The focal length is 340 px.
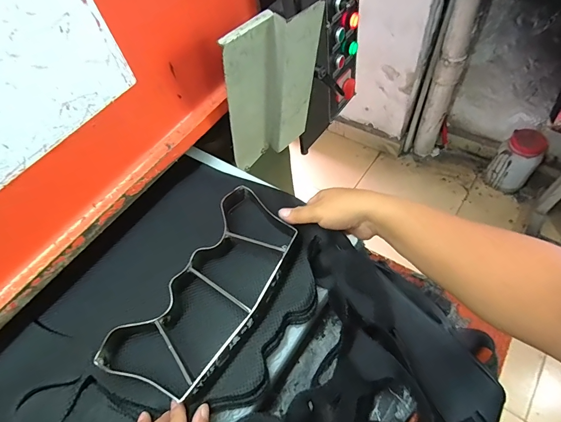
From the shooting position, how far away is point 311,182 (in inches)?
77.94

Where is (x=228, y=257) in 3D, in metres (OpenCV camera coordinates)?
(-0.073, 0.065, 0.478)

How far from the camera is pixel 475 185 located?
1.754 m

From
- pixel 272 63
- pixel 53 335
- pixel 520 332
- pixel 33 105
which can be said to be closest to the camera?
pixel 520 332

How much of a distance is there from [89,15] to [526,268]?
513mm

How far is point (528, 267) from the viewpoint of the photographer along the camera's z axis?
12.51 inches

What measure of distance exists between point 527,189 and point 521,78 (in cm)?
56.7

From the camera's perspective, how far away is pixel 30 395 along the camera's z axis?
1.339 ft

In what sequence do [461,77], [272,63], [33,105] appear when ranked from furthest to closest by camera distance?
[461,77], [272,63], [33,105]

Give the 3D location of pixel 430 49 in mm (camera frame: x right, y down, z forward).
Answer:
(622, -667, 1409)

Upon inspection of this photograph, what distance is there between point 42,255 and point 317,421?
392 millimetres

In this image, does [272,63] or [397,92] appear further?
[397,92]

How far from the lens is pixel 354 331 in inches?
15.83

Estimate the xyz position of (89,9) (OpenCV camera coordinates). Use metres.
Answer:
(-0.206, -0.216, 0.367)

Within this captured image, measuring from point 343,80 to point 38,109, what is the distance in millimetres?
627

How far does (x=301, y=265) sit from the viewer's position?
17.85 inches

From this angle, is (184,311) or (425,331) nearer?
(425,331)

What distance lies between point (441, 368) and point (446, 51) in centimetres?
137.8

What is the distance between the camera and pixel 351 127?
6.379ft

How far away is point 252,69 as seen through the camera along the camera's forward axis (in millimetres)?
512

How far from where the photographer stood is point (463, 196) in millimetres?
1726

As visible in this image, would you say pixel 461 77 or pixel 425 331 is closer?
pixel 425 331

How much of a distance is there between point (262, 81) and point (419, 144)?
1.518 meters
